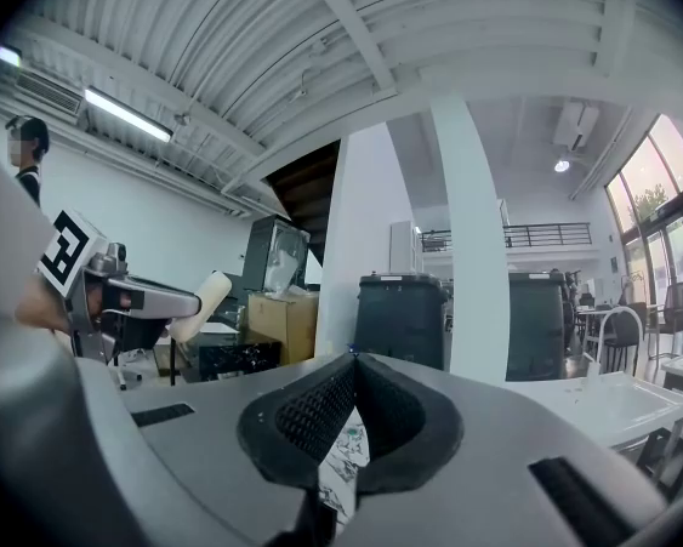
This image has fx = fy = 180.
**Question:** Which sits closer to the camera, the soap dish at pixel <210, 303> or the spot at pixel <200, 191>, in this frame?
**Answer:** soap dish at pixel <210, 303>

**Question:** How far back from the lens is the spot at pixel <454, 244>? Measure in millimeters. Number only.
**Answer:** 656

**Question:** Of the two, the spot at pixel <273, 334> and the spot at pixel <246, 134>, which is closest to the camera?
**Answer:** spot at pixel <273, 334>

